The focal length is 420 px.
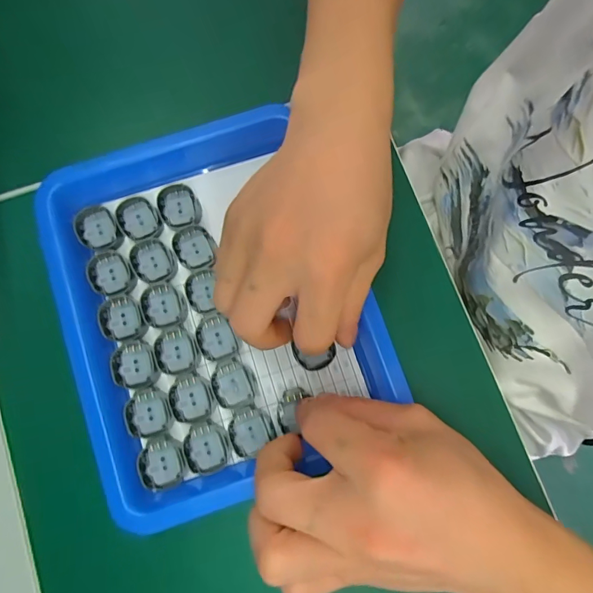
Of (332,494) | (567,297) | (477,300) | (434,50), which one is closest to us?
(332,494)

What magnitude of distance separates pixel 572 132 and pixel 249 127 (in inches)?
7.02

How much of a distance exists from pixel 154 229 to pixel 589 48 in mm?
265

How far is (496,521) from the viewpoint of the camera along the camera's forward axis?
17.4 cm

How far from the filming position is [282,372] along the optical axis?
0.257 meters

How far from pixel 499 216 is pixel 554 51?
103 millimetres

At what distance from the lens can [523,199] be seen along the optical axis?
0.785ft

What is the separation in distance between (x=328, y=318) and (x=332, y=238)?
0.039 m

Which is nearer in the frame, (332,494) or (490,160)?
(332,494)

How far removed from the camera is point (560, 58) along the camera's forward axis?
0.250m

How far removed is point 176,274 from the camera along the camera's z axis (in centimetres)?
26.4

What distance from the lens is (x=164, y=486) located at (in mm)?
237

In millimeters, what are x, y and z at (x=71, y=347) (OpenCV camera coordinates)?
(-140, 32, 260)

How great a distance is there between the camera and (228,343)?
25.2cm

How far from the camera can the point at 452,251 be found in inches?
13.50

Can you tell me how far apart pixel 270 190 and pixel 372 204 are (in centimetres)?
4.8

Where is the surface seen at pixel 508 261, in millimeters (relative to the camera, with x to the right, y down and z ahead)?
(134, -22, 264)

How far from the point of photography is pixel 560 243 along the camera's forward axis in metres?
0.237

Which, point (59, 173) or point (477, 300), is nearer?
point (59, 173)

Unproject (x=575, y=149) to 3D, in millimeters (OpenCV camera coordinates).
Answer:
(138, -73, 205)

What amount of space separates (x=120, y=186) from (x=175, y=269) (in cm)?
6.8

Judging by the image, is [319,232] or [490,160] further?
[490,160]

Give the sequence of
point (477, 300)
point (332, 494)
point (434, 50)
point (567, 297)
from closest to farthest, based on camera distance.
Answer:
point (332, 494) → point (567, 297) → point (477, 300) → point (434, 50)
